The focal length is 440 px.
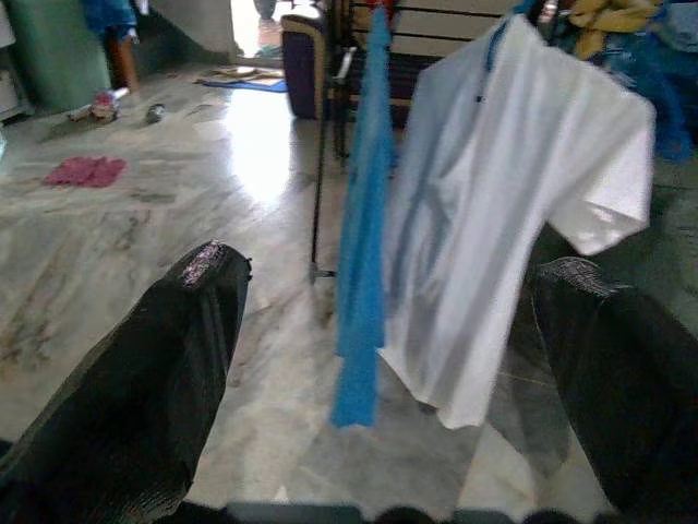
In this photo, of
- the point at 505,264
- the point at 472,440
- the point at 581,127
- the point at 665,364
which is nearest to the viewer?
the point at 665,364

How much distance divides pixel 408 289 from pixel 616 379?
2.599 ft

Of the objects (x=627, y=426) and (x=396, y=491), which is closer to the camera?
(x=627, y=426)

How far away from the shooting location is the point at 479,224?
0.671 meters

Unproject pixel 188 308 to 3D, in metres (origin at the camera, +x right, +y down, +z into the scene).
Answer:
(-0.027, 0.008, 0.073)

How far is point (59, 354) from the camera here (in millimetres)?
1000

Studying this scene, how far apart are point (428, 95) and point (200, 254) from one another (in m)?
0.665

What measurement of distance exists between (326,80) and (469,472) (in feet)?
3.129

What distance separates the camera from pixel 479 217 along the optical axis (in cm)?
66.6

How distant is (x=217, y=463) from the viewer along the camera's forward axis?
0.836 meters

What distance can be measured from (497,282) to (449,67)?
13.08 inches

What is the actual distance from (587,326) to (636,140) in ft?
1.685

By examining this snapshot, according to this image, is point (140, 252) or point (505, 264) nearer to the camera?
point (505, 264)

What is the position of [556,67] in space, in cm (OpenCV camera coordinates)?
(24.5, -22.7, 52.9)

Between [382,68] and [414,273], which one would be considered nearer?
[382,68]

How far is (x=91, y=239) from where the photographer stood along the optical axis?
1.342 m

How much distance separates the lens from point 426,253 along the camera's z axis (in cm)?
78.4

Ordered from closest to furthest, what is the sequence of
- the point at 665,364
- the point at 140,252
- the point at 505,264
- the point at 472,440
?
the point at 665,364, the point at 505,264, the point at 472,440, the point at 140,252

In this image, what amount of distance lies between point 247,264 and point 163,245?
52.89 inches

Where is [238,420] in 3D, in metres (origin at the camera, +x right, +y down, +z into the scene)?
(-0.230, 0.332, 0.903)

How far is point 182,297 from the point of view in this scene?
0.244 ft

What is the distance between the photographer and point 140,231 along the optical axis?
1.387 m

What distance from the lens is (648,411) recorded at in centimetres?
6.6
